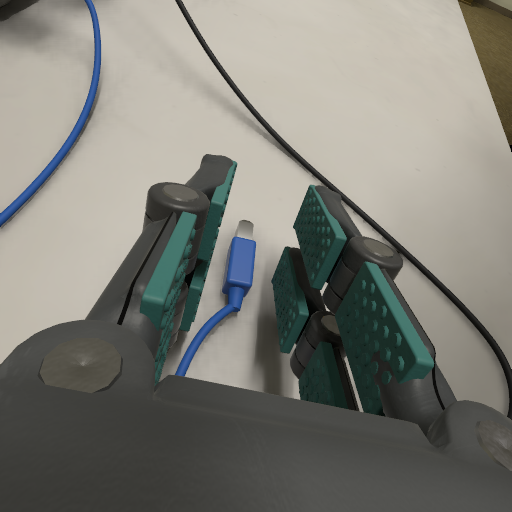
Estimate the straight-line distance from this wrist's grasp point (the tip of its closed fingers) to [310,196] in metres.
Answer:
0.03

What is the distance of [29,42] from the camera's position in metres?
0.23

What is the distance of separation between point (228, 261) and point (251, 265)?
0.01 meters

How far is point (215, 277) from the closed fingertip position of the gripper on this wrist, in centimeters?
5.0

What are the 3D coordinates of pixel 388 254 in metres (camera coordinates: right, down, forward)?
(0.036, 0.000, 0.091)

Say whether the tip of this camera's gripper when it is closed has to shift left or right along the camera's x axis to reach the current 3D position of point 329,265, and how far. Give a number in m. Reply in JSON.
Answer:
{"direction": "right", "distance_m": 0.022}

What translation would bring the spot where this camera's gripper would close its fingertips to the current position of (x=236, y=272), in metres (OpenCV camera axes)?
(-0.009, 0.012, 0.030)

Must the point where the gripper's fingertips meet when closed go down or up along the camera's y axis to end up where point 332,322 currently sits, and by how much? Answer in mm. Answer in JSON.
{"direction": "down", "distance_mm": 25}

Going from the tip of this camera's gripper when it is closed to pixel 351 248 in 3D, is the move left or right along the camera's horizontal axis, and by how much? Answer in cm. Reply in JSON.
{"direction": "right", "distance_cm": 2.7}

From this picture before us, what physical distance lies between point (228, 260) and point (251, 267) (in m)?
0.01

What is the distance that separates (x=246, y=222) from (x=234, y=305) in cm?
4.8

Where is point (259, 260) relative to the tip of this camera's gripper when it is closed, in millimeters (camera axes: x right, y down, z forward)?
(2, 6, 56)

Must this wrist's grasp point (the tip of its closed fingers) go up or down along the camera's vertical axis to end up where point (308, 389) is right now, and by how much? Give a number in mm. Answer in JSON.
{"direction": "down", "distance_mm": 44}

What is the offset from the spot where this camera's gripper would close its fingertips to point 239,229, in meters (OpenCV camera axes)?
(-0.009, -0.010, 0.047)

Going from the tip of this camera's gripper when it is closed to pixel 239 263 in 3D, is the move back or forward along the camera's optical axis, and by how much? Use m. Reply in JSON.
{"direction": "forward", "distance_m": 0.034}

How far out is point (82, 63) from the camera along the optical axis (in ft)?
0.76

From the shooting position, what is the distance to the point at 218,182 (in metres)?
0.10

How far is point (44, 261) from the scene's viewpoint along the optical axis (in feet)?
0.50

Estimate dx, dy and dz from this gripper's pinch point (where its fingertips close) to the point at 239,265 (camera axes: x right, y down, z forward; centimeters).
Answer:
(-0.8, 0.8, 3.3)

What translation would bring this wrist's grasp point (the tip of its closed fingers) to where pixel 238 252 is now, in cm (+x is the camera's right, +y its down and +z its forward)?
(-0.9, 0.2, 3.7)
